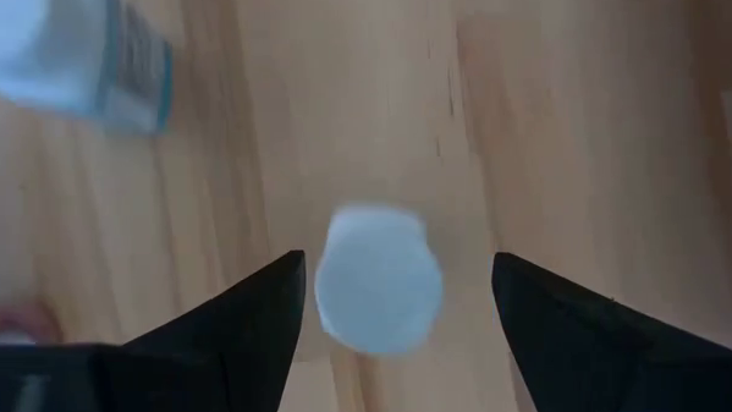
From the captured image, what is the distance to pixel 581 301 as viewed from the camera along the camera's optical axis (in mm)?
75

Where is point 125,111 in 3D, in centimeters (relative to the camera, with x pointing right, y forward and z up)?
(-10.3, 16.8, 4.0)

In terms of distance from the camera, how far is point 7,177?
19.6 cm

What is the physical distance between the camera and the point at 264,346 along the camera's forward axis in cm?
7.3

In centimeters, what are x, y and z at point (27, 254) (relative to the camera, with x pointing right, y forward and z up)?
(-16.8, 19.7, -2.4)

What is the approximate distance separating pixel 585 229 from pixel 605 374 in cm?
16.7

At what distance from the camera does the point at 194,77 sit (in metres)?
0.200

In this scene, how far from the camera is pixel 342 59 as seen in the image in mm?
204

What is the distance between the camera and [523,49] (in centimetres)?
20.9

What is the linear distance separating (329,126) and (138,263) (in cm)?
11.9

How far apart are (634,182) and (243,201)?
0.210 m

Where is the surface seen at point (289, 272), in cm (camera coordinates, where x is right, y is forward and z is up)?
(-1.7, 8.9, -1.5)

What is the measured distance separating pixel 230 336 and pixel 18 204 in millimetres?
204

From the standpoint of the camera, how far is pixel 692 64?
0.701ft

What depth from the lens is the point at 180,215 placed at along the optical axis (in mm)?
200

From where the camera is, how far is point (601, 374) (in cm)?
6.6

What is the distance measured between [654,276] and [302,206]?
195mm

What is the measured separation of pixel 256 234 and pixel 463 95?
13.0cm
